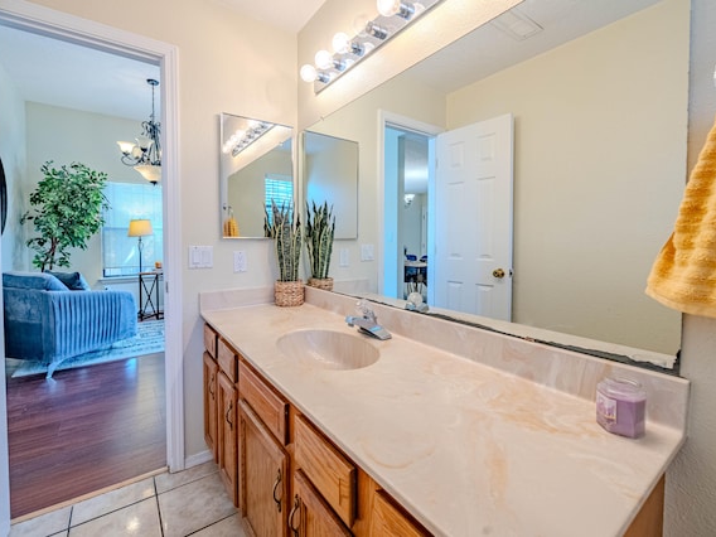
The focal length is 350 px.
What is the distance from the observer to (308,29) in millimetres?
2005

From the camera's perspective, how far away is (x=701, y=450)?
0.68 meters

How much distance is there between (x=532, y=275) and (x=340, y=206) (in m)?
1.17

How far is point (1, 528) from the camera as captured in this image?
53.4 inches

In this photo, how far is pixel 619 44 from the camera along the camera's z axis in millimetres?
810

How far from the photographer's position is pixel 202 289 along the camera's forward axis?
6.15 ft

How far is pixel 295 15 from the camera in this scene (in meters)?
1.95

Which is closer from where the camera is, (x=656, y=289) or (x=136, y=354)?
(x=656, y=289)

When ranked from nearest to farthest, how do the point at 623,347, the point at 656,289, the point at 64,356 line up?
the point at 656,289 < the point at 623,347 < the point at 64,356

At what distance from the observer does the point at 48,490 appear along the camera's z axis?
1688 mm

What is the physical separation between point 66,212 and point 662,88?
17.3ft

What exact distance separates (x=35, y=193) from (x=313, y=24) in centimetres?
416

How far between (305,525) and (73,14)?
7.14 feet

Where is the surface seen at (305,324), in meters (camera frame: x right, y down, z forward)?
(-0.24, 0.26, 1.60)

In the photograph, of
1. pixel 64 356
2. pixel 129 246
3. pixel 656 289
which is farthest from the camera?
pixel 129 246

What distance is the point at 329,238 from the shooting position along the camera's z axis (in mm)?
2022

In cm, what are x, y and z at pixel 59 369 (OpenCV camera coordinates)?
(-274, 93, 316)

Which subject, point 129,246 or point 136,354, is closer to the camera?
point 136,354

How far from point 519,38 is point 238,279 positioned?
5.52 feet

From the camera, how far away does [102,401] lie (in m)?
2.60

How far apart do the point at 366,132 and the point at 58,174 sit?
4.41 meters

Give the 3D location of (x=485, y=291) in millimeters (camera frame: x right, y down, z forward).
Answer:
(424, 77, 1156)

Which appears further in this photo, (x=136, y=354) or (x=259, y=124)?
(x=136, y=354)
